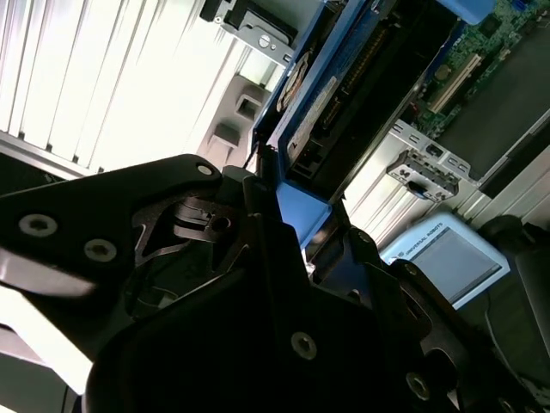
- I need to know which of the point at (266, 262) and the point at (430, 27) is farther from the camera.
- the point at (430, 27)
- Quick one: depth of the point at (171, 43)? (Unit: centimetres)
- ~44.5 centimeters
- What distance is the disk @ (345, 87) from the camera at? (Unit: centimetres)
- ~12.1 centimeters
